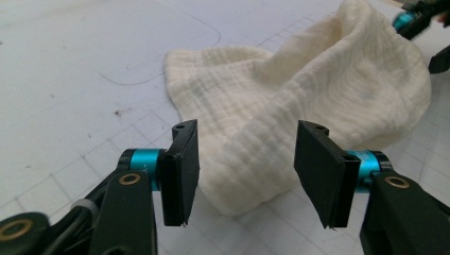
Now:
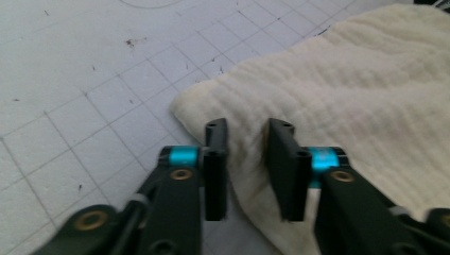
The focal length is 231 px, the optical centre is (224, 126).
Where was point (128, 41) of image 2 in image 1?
[116, 112]
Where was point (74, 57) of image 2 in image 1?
[74, 129]
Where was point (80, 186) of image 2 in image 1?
hidden
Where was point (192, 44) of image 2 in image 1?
[167, 109]
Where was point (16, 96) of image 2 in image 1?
[28, 163]
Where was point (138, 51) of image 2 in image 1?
[124, 119]
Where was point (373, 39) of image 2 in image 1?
hidden
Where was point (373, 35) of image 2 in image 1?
hidden
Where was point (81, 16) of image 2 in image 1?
[78, 96]
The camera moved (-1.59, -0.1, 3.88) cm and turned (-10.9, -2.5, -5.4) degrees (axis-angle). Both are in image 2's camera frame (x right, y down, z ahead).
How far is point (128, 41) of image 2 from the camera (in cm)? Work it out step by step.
In image 1: (116, 112)
Lens distortion: small
Corrected for the turn = (116, 112) rotated by (10.9, 2.5, 5.4) degrees = (129, 58)
Parallax in y = 58 - 41 = 17 px
Pixels from centre = 58 - 126 = -68 px
Depth = (focal length * move down - pixels from centre * move ahead) / parallax = (231 * (-0.1) - (-68) * 3.88) / 17 = (-23.1 - (-263.84)) / 17 = 240.74 / 17 = 14.2 cm
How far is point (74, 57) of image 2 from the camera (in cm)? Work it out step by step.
In image 1: (74, 129)
Lens distortion: small
Corrected for the turn = (74, 129) rotated by (10.9, 2.5, 5.4) degrees = (87, 71)
Parallax in y = 71 - 57 = 14 px
Pixels from centre = 71 - 126 = -55 px
Depth = (focal length * move down - pixels from centre * move ahead) / parallax = (231 * (-0.1) - (-55) * 3.88) / 14 = (-23.1 - (-213.4)) / 14 = 190.3 / 14 = 13.6 cm
